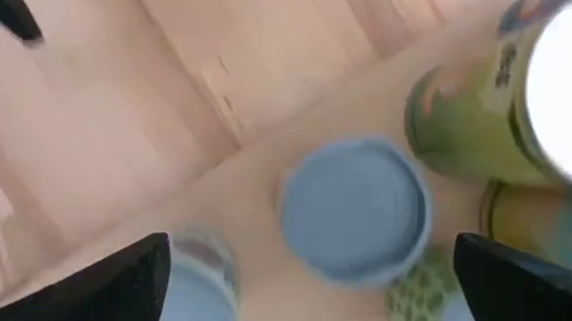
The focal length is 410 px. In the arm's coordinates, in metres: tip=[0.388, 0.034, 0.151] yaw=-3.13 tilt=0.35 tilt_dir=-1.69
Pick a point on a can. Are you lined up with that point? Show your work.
Can: at (552, 113)
Spot straight below the gripper: (299, 221)
Offset right in the image ~ 0.079 m
Offset up in the image ~ 0.040 m
Image right, in the arm's axes = (cos(yaw), sin(yaw)) = (cos(-3.13), sin(-3.13)) = (-1.000, -0.012)
Image up, in the arm's axes = (-sin(yaw), cos(yaw)) = (0.012, -1.000)
Move = offset right * image right + offset up * image up = 0.079 * (-1.000, -0.012) + 0.040 * (0.012, -1.000) = (-0.079, -0.041) m
Goal = tip + move = (0.388, 0.034) + (-0.079, -0.041) = (0.309, -0.007) m
Distance to move = sqrt((-0.079)**2 + (-0.041)**2) = 0.089 m
Lined up (within 0.02 m)? 0.089 >= 0.02, so no
